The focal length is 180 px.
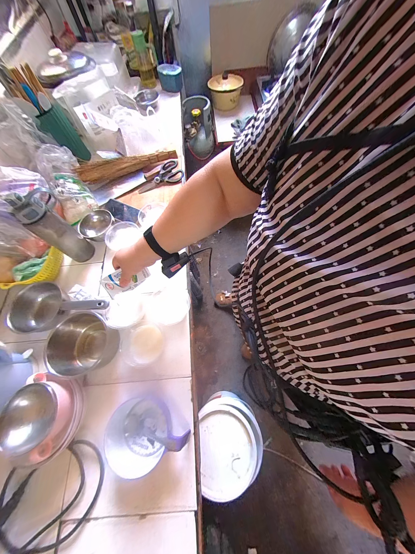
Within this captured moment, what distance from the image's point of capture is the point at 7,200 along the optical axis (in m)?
0.411

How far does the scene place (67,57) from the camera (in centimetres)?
71.3

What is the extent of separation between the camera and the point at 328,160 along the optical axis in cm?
14.6

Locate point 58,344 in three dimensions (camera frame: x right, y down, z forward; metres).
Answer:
(-0.354, 0.161, 0.424)

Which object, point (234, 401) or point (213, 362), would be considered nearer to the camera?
point (234, 401)

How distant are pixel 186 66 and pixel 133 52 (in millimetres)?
805

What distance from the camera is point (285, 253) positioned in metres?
0.178

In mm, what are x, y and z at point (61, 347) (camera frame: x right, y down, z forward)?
(-351, 169, 429)

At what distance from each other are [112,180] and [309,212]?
873 millimetres

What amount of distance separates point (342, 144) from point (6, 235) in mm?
781

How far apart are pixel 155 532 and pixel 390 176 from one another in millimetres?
693

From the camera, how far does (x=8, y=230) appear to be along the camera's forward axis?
20.74 inches

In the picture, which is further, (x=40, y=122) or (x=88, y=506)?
(x=40, y=122)

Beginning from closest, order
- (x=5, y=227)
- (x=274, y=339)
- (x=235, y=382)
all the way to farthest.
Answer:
(x=274, y=339) → (x=5, y=227) → (x=235, y=382)

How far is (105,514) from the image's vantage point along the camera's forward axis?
38.8 cm

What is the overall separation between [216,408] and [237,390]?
0.377 meters

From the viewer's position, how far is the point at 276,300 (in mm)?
204

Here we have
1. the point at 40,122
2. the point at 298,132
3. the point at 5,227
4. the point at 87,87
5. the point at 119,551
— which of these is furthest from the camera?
the point at 87,87

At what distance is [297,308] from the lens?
18.1 centimetres

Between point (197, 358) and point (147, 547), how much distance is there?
84.5cm

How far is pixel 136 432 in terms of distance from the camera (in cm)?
43.1

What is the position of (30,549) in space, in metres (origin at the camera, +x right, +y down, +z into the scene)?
(-0.369, 0.568, 0.371)

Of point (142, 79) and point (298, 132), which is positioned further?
point (142, 79)
